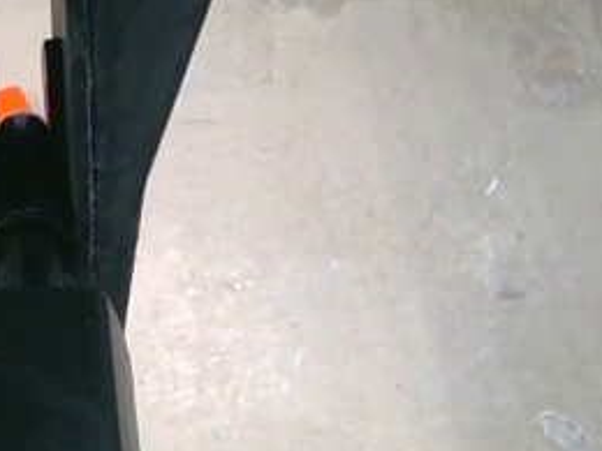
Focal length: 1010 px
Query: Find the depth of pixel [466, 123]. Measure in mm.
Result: 500
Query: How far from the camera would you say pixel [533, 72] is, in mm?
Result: 513
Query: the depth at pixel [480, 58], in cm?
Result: 51.7
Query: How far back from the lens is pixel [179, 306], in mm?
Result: 454
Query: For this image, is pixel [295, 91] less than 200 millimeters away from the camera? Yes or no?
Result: No
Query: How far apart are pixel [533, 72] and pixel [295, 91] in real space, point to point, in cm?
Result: 11.0
